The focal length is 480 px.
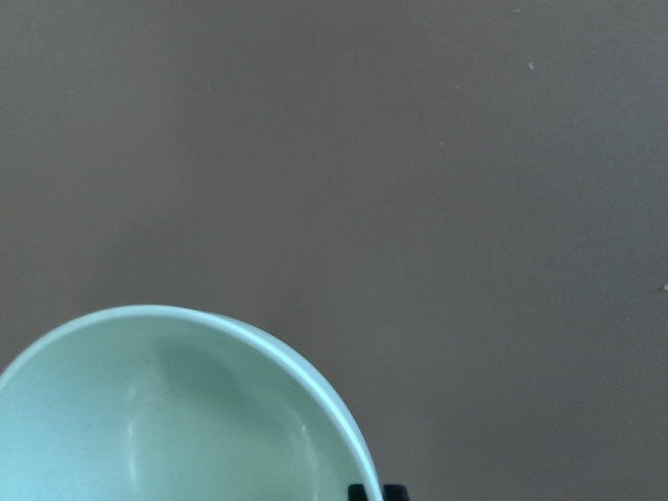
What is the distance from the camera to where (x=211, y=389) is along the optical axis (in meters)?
0.193

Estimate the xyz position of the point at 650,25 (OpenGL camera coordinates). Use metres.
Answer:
(0.112, 0.079, -0.170)

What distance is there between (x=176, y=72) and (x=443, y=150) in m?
0.128

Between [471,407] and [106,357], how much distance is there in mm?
141

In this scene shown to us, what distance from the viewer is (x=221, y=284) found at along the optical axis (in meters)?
0.218

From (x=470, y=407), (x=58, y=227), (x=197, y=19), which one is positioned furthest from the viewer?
(x=58, y=227)

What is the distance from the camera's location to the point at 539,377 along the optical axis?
7.12 inches

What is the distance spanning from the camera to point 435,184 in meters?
0.191

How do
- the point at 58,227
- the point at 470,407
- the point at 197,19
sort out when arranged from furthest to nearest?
1. the point at 58,227
2. the point at 197,19
3. the point at 470,407

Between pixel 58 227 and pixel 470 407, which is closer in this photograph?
pixel 470 407

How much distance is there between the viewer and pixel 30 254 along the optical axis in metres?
0.249

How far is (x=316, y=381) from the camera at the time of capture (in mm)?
191

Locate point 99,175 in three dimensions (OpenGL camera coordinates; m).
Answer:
(-0.116, 0.036, -0.237)

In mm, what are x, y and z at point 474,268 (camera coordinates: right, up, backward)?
(54, -8, -187)

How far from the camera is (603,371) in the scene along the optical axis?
0.175 metres

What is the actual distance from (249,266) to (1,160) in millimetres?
155

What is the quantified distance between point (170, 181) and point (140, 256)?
0.128ft

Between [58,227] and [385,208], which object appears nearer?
[385,208]

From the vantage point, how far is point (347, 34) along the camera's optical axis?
0.201 metres

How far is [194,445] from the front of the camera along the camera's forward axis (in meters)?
0.195

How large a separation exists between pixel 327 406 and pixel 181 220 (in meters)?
0.108

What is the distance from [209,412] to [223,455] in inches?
0.72
